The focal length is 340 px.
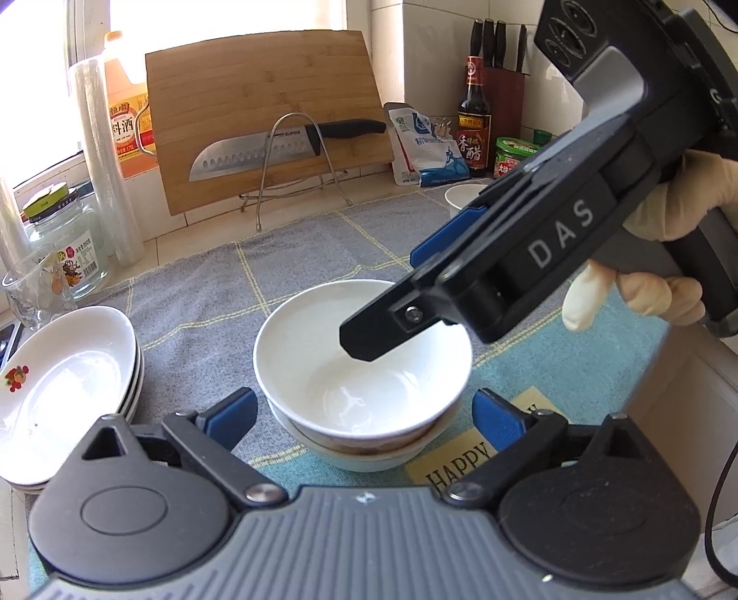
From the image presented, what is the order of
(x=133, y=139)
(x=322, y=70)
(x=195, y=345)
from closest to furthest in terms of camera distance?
(x=195, y=345) → (x=133, y=139) → (x=322, y=70)

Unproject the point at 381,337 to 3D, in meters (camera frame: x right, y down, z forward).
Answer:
(0.006, 0.009, 0.118)

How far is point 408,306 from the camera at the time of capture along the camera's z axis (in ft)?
0.345

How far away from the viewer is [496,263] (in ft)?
0.236

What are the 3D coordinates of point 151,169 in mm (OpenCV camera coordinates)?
(-311, -205, 401)

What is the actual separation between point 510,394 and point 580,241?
184 mm

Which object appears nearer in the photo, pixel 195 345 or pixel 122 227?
pixel 195 345

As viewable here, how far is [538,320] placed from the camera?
0.287m

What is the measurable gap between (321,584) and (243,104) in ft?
1.630

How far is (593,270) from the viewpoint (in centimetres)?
11.9

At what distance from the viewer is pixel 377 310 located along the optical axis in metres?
0.114

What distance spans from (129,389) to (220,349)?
91 mm

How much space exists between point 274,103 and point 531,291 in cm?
46.8

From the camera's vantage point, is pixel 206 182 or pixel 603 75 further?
pixel 206 182

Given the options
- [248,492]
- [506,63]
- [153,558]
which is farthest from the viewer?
[506,63]

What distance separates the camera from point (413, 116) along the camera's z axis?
535mm

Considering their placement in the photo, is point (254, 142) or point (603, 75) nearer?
point (603, 75)

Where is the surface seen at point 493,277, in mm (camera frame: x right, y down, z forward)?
(29, -7, 73)

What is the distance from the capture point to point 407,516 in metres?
0.053

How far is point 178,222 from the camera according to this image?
468mm

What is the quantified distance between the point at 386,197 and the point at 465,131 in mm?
222

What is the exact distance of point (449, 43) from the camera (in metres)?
0.527

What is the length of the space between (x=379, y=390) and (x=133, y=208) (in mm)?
462
